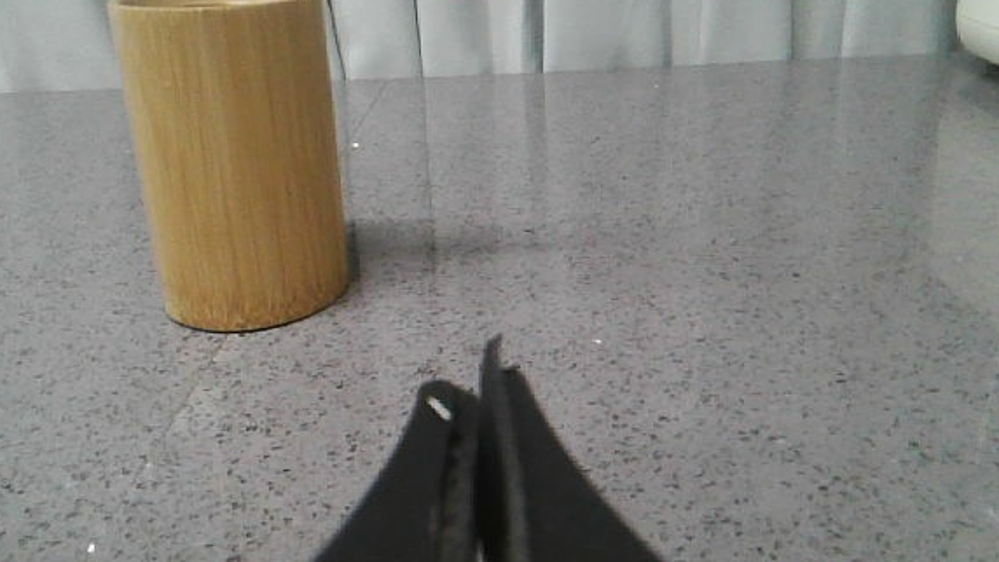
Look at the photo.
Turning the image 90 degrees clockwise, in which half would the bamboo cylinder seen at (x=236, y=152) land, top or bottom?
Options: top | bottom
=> top
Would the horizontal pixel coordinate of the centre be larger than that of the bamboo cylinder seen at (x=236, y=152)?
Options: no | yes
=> yes
